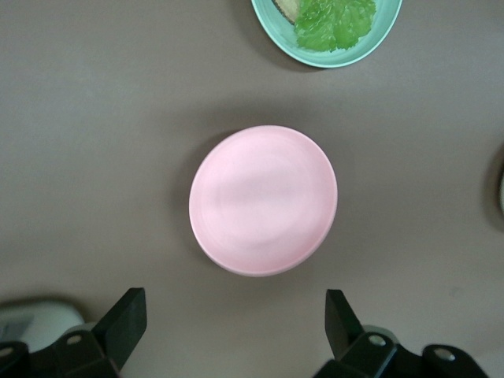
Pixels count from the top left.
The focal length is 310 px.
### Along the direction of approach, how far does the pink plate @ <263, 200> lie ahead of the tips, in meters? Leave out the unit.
0.257

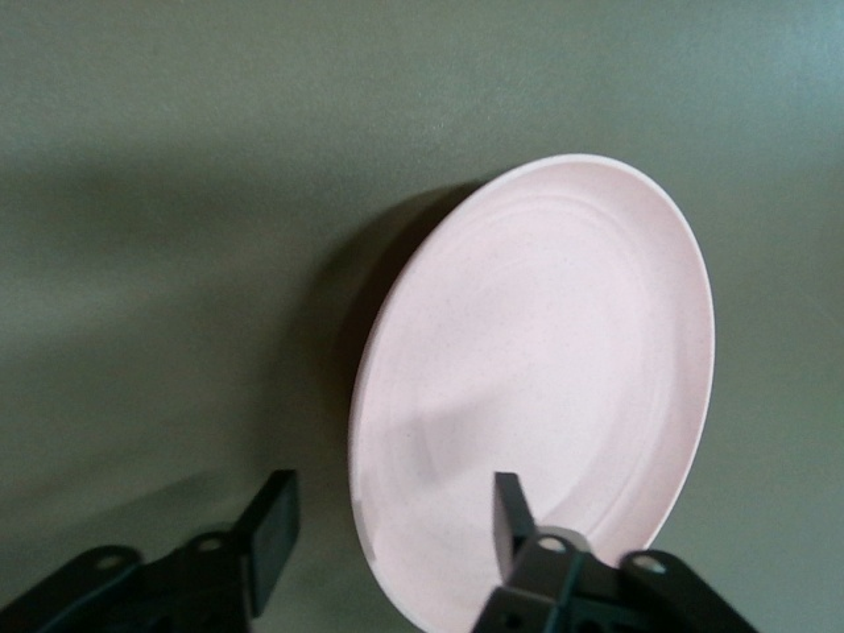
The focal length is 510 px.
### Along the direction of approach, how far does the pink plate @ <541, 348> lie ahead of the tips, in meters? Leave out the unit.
0.066

